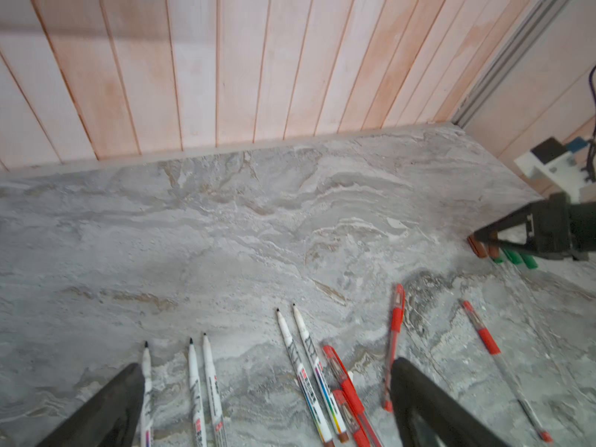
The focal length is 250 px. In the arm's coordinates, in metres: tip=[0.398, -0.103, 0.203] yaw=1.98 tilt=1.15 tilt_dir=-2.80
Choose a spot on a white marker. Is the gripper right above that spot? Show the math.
White marker: at (215, 401)
Where the gripper would land: (238, 414)
Offset right in the picture ≈ -0.023 m
Offset up in the picture ≈ 0.009 m
Picture right, in the arm's axes = (cos(yaw), sin(yaw)) = (cos(1.98), sin(1.98)) = (-0.398, 0.917)
Picture up, in the arm's axes = (-sin(yaw), cos(yaw)) = (-0.917, -0.398)
Move = offset right · picture right + offset up · picture up = -0.023 · (-0.398, 0.917) + 0.009 · (-0.917, -0.398) = (0.001, -0.025) m
New position = tip + move = (0.398, -0.103) + (0.001, -0.025) = (0.399, -0.128) m
Distance to move = √(0.001² + (-0.025)²) = 0.025 m
Lined up (within 0.02 m)? 0.025 ≥ 0.02, so no
